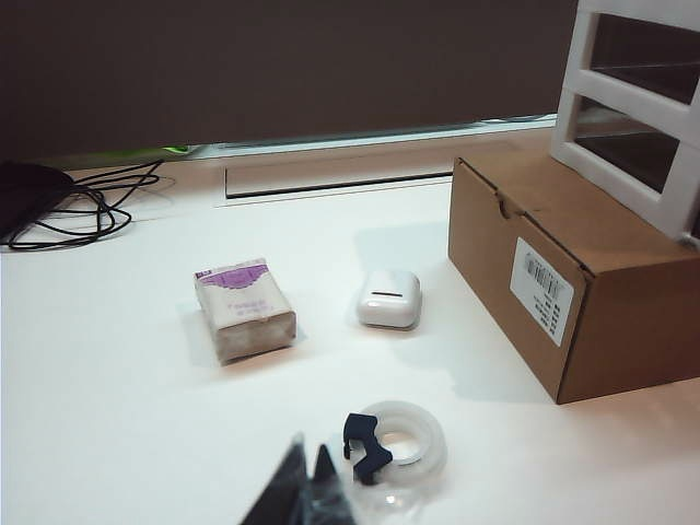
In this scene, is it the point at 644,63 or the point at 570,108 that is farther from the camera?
the point at 570,108

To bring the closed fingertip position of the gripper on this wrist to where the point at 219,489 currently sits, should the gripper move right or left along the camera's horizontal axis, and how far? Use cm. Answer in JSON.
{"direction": "left", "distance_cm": 6.0}

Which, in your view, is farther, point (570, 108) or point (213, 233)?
point (213, 233)

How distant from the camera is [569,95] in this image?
340mm

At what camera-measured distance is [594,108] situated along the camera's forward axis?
1.082 feet

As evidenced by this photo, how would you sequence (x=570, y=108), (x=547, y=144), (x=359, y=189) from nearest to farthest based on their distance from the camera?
(x=570, y=108)
(x=359, y=189)
(x=547, y=144)

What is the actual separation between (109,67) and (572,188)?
502mm

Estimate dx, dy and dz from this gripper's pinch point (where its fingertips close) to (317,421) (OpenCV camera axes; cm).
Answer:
(-1.4, 5.1, 18.6)

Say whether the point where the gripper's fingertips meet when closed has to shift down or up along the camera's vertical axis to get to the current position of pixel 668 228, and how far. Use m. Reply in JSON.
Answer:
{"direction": "up", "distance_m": 0.057}

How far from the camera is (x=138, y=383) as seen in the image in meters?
0.310

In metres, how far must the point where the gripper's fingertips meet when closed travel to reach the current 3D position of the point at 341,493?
0.164

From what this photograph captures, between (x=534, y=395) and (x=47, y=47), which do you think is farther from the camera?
(x=47, y=47)

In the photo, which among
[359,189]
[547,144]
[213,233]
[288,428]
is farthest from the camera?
[547,144]

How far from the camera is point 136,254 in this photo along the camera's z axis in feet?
1.463

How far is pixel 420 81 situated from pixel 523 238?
1.318 ft

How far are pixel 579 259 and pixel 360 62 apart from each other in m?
0.446

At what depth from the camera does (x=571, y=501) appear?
0.774ft

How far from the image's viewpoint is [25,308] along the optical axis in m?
0.380

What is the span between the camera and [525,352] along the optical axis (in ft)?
1.039

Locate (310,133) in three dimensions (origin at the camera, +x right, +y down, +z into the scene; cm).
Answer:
(-6.4, -16.8, 64.4)

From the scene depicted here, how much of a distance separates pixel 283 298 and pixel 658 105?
0.249m

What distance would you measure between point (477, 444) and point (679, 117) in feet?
0.657

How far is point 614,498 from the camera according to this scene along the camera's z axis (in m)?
0.237

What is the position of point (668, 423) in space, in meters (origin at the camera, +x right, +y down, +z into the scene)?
(0.169, 0.087, 0.272)

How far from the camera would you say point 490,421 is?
0.277m

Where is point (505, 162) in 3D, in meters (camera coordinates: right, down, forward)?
(0.106, -0.074, 0.361)

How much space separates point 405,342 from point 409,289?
3.8cm
